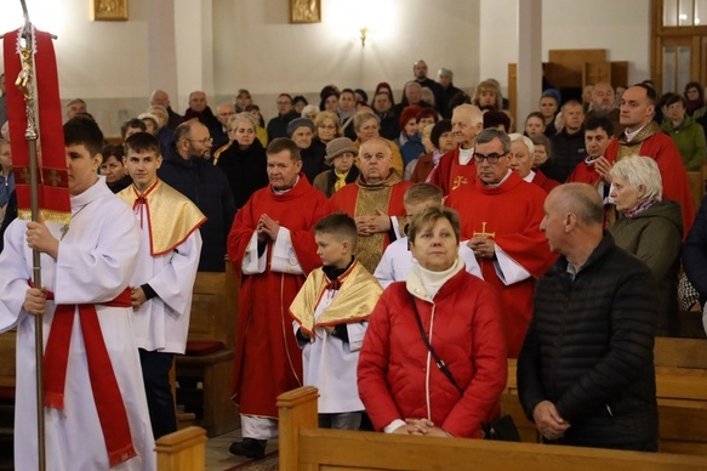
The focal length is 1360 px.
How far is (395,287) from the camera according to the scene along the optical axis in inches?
200

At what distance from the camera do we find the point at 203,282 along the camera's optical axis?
8.45 m

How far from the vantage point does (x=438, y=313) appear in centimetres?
494

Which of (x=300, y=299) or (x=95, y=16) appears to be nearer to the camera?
(x=300, y=299)

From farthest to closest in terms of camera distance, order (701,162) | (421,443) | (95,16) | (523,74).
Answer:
(95,16) → (523,74) → (701,162) → (421,443)

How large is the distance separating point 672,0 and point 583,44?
151cm

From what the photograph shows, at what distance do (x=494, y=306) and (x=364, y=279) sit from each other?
5.08 ft

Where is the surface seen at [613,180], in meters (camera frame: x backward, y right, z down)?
(-6.44, 1.22, -0.26)

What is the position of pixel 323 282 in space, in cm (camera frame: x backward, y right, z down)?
(-656, -15, 22)

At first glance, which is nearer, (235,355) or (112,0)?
(235,355)

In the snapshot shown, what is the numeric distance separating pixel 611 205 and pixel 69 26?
14.3 m

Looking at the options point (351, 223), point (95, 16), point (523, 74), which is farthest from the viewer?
point (95, 16)

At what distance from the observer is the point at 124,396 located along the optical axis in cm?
532

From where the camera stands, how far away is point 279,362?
7580 millimetres

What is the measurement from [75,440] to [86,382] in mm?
221

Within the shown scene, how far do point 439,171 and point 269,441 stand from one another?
6.20ft

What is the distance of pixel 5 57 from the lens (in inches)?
197

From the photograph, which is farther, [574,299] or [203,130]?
[203,130]

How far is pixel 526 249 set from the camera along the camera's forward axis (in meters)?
6.61

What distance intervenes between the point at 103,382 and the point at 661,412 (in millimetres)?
2105

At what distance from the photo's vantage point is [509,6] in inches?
857

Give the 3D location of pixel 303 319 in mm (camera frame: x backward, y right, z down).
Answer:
(-6609, -241, 409)

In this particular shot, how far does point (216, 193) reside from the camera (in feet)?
28.7
